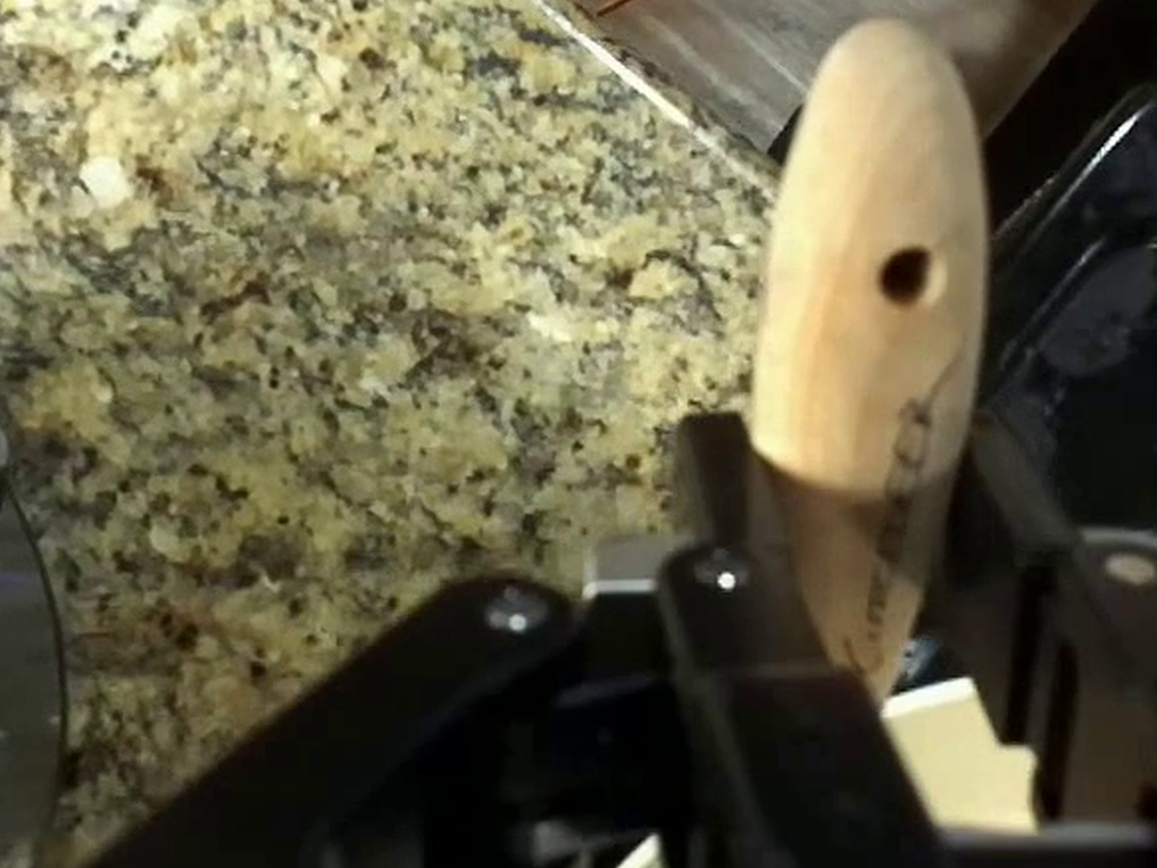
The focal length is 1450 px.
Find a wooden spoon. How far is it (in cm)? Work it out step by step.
Pixel: (848, 347)
Endpoints: (756, 339), (979, 366)
Size in pixels = sqrt((979 - 756)^2 + (366 - 339)^2) = 225 px
Actual size: about 2.3 cm
Distance = focal length * actual size / size in pixels = 1450 * 2.3 / 225 = 14.8 cm
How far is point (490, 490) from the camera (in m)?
0.41
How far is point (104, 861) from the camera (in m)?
0.09
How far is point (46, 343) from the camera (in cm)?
42.2
